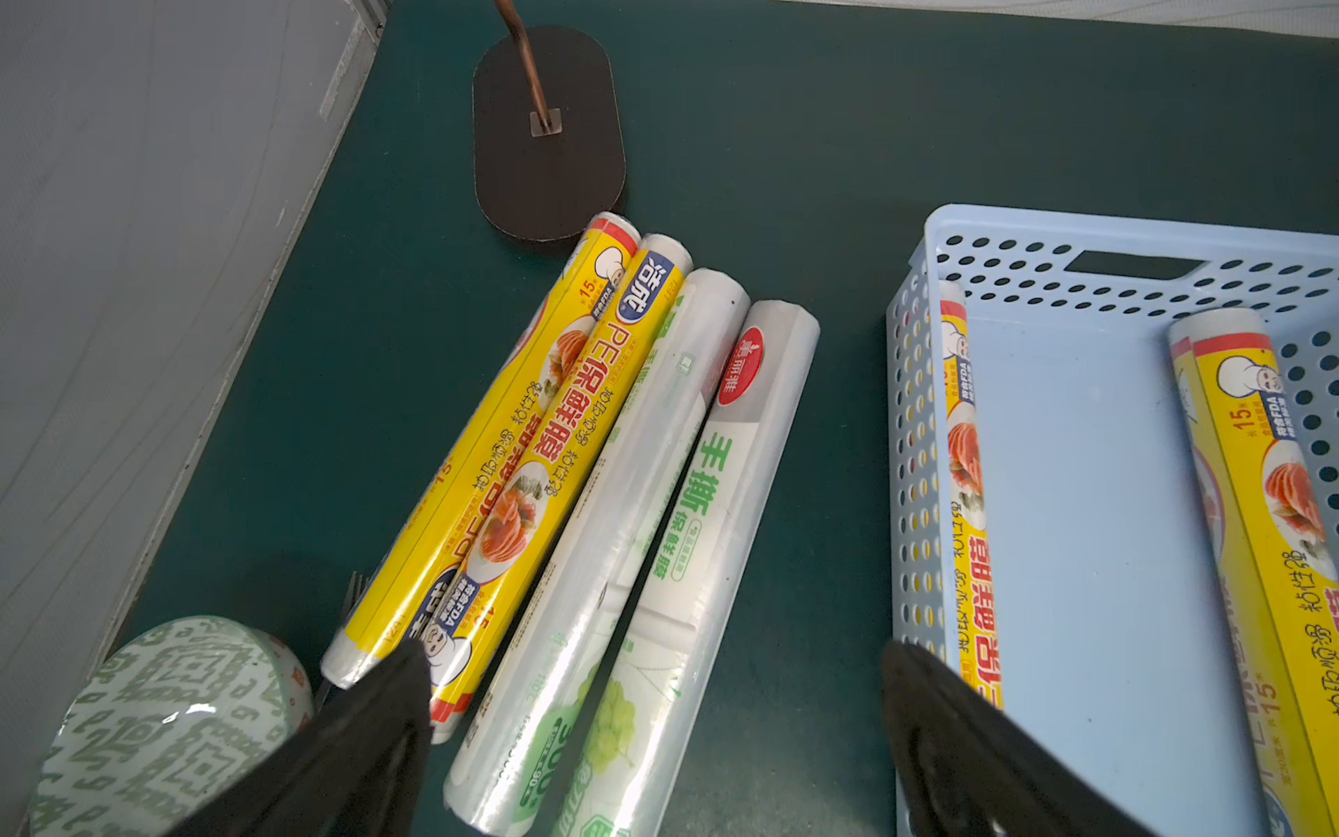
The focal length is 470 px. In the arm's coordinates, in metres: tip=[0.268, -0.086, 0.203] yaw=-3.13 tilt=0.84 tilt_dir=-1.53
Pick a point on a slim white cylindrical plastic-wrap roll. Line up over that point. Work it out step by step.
Slim white cylindrical plastic-wrap roll: at (667, 655)
Where the gripper would land: (674, 627)
Offset right in the picture ~ -0.004 m
Offset up in the picture ~ -0.012 m
Picture right, in the arm's axes = (cos(yaw), sin(yaw)) = (cos(-3.13), sin(-3.13)) = (-1.000, -0.012)
Picture up, in the arm's axes = (-sin(yaw), cos(yaw)) = (0.012, -1.000)
Move = offset right * picture right + offset up * picture up = -0.004 * (-1.000, -0.012) + (-0.012) * (0.012, -1.000) = (0.004, 0.012) m
Goal = tip + move = (0.268, -0.086) + (0.004, 0.012) = (0.272, -0.074) m
Length of the move = sqrt(0.004**2 + 0.012**2) = 0.013 m
Already lined up (within 0.02 m)? 0.013 < 0.02, so yes
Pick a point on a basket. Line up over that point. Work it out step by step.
Basket: at (1123, 690)
Where the gripper would land: (674, 627)
Offset right in the picture ~ 0.243 m
Offset up in the picture ~ -0.033 m
Picture right, in the arm's axes = (cos(yaw), sin(yaw)) = (cos(-3.13), sin(-3.13)) = (-1.000, -0.012)
Picture up, in the arm's axes = (-sin(yaw), cos(yaw)) = (0.012, -1.000)
Move = offset right * picture right + offset up * picture up = 0.243 * (-1.000, -0.012) + (-0.033) * (0.012, -1.000) = (-0.243, 0.030) m
Goal = tip + move = (0.268, -0.086) + (-0.243, 0.030) = (0.025, -0.056) m
Length of the move = sqrt((-0.243)**2 + 0.030**2) = 0.245 m
Already lined up (within 0.02 m)? 0.245 >= 0.02, so no
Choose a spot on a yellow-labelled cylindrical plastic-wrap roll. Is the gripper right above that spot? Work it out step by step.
Yellow-labelled cylindrical plastic-wrap roll: at (434, 542)
Where the gripper would land: (674, 627)
Offset right in the picture ~ -0.135 m
Offset up in the picture ~ 0.041 m
Picture right, in the arm's axes = (cos(yaw), sin(yaw)) = (cos(-3.13), sin(-3.13)) = (-1.000, -0.012)
Picture up, in the arm's axes = (-sin(yaw), cos(yaw)) = (0.012, -1.000)
Move = offset right * picture right + offset up * picture up = -0.135 * (-1.000, -0.012) + 0.041 * (0.012, -1.000) = (0.135, -0.039) m
Goal = tip + move = (0.268, -0.086) + (0.135, -0.039) = (0.403, -0.125) m
Length of the move = sqrt(0.135**2 + (-0.039)**2) = 0.141 m
Lined up (within 0.02 m)? 0.141 >= 0.02, so no
